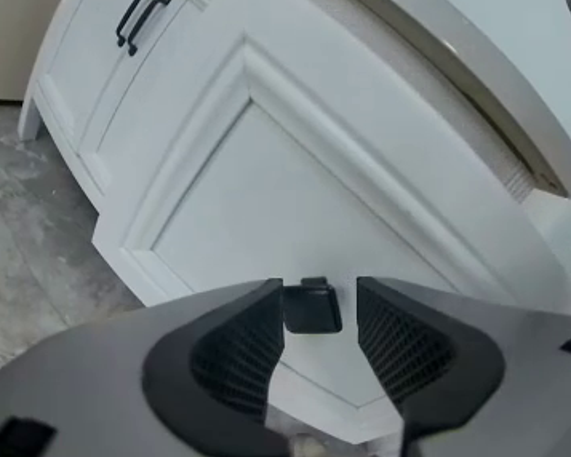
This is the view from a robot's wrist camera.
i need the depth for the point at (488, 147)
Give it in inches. 8.6 in
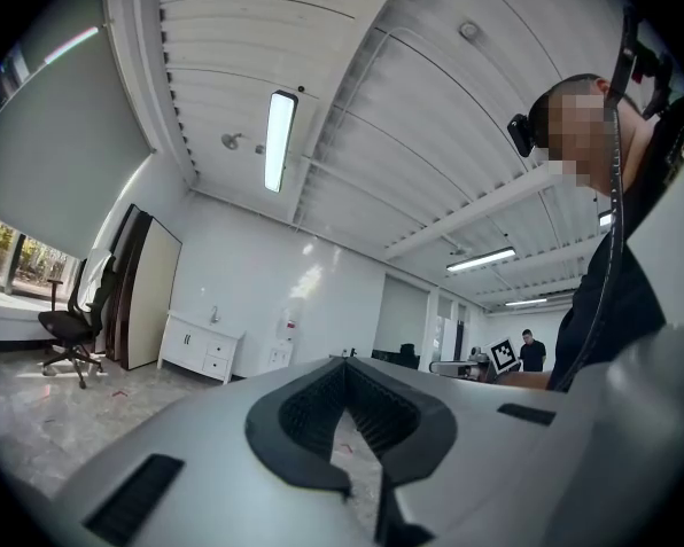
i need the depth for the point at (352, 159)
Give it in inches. 65.2 in
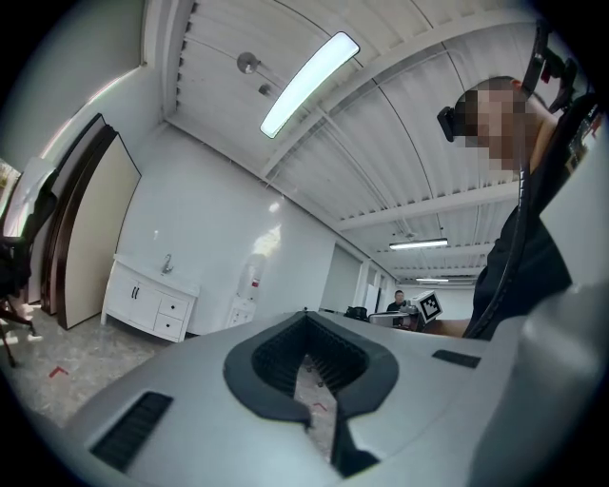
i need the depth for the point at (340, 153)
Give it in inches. 64.2 in
